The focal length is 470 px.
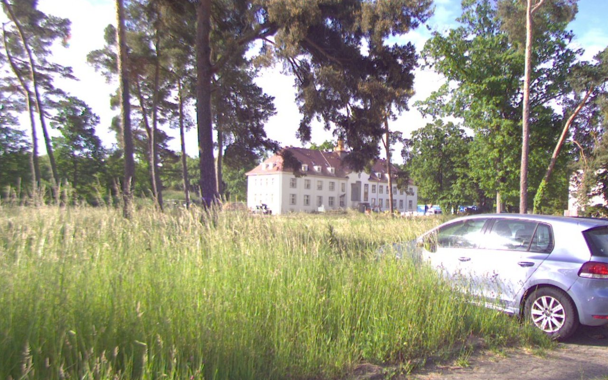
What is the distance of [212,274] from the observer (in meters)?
4.04

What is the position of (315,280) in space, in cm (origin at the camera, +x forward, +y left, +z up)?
(491, -13, -91)

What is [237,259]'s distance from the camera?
15.0 feet

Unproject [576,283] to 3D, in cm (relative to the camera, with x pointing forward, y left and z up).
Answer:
(512, -316, -104)

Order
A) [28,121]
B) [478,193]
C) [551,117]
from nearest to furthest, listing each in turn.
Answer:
[28,121], [551,117], [478,193]

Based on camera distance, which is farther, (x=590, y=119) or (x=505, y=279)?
(x=590, y=119)

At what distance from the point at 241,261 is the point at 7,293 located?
1.65m

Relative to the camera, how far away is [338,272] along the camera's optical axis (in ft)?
15.9

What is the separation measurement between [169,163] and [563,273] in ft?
175

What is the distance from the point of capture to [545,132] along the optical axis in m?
54.4

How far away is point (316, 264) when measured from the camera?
501 centimetres

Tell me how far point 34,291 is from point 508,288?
4991mm

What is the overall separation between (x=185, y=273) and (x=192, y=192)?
73.5 m

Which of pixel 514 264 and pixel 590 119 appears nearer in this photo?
pixel 514 264

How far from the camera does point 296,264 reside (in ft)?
15.5

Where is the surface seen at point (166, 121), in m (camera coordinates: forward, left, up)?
(54.87, 15.04, 7.22)

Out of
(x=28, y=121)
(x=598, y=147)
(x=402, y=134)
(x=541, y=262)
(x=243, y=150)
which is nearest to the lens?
(x=541, y=262)

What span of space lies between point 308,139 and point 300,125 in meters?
0.48

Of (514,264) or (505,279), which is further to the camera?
(505,279)

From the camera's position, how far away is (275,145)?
1250 centimetres

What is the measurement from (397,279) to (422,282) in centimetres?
29

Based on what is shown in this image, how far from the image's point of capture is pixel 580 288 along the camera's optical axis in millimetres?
5060

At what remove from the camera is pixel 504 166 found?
53.9 metres
